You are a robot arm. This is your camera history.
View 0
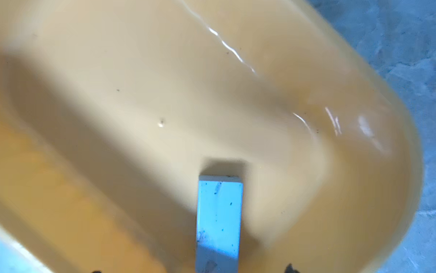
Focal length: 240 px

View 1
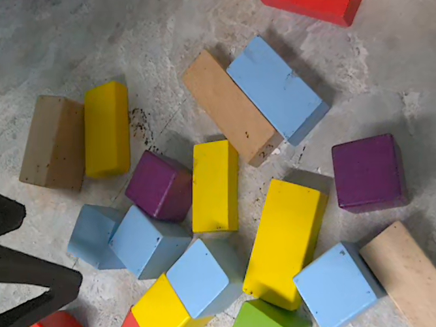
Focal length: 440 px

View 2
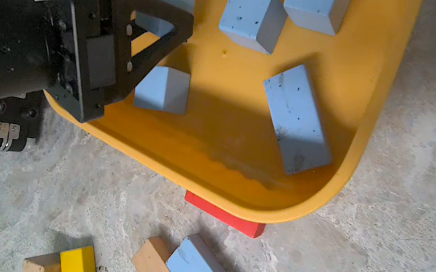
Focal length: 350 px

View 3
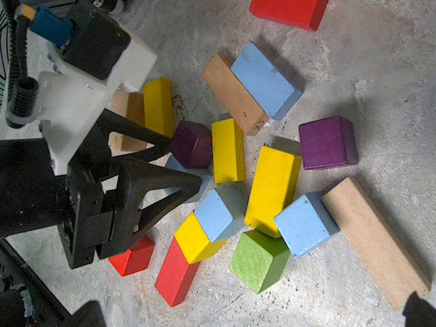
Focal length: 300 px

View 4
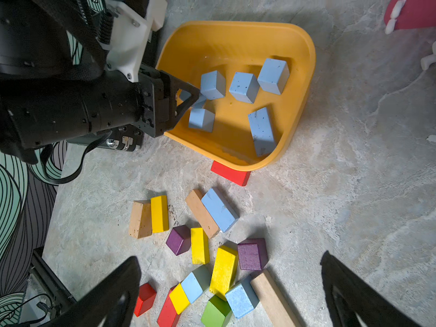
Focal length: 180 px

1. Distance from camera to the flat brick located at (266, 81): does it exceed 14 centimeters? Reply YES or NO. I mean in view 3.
YES.
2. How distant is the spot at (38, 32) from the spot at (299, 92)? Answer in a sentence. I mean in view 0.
The direct distance between the spot at (299, 92) and the spot at (38, 32) works out to 17.3 centimeters.
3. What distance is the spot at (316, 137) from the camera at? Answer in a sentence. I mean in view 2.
The camera sees the spot at (316, 137) at a depth of 21.3 centimeters.
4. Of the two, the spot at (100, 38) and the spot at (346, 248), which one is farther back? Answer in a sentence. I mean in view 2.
Of the two, the spot at (100, 38) and the spot at (346, 248), the farther is the spot at (346, 248).
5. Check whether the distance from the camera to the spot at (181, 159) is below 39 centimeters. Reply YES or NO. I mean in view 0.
YES.
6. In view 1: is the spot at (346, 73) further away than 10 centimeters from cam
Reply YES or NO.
YES.
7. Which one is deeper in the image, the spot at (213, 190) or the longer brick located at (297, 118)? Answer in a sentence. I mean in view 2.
Checking the longer brick located at (297, 118) against the spot at (213, 190), the farther from the camera turns out to be the longer brick located at (297, 118).
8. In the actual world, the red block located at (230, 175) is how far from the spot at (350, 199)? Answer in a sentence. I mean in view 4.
The segment joining the red block located at (230, 175) and the spot at (350, 199) has a length of 15.2 centimeters.
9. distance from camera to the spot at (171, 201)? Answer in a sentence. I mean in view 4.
The spot at (171, 201) has a depth from the camera of 34.8 centimeters.
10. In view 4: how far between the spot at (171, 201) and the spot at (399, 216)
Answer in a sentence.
The spot at (171, 201) and the spot at (399, 216) sit about 32.2 centimeters from each other.
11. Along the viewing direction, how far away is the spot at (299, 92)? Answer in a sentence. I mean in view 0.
Measured from the camera, the spot at (299, 92) is 15.7 centimeters away.
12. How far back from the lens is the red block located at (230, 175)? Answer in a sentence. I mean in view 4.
The z-distance from the camera to the red block located at (230, 175) is 27.5 centimeters.
